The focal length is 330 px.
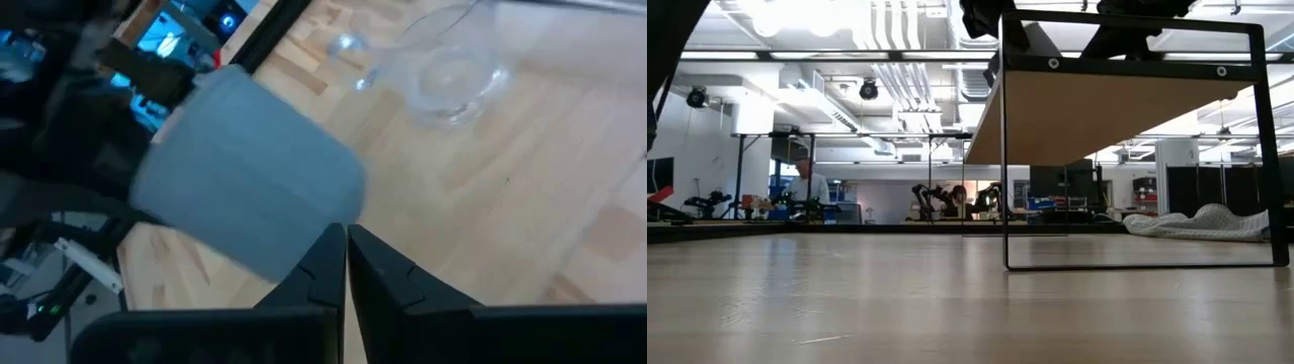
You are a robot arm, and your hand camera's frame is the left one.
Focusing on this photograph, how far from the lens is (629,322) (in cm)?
3.6

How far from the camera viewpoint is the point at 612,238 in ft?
0.510

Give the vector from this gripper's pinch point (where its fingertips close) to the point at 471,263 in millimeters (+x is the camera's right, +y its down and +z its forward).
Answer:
(73, 28, 75)

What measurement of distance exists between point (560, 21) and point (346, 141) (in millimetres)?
161

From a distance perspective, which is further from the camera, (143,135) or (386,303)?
(143,135)

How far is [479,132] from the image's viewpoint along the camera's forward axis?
8.28 inches

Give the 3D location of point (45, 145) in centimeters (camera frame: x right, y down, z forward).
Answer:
(-12.4, -1.6, 14.6)

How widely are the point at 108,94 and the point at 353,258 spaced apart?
0.453ft

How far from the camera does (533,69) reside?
206 millimetres

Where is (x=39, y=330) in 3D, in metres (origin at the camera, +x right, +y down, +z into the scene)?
(-0.625, 0.333, 0.723)

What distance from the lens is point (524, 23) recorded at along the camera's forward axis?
0.221 meters

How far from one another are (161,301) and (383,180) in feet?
1.614

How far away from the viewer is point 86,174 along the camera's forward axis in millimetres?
157

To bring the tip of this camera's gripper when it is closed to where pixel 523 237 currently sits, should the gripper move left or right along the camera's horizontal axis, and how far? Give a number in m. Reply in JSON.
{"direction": "right", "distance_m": 0.097}

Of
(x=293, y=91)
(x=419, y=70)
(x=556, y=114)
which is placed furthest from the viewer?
(x=293, y=91)

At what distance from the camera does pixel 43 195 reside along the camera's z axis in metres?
0.153

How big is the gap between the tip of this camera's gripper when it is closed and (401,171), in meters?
0.132

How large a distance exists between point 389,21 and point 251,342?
1.806 feet

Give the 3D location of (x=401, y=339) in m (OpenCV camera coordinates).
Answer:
(0.015, 0.030, 0.062)

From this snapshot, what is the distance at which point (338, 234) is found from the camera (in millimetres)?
94

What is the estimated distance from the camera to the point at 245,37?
0.735 meters

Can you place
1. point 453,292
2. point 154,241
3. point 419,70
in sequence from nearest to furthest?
1. point 453,292
2. point 419,70
3. point 154,241

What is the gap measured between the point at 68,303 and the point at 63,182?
31.08 inches

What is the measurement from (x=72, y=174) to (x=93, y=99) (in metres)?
0.038

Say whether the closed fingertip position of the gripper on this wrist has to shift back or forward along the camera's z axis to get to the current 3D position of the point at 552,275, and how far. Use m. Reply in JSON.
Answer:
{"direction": "forward", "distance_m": 0.053}

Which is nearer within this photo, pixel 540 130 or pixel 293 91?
pixel 540 130

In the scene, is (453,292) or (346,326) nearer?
(453,292)
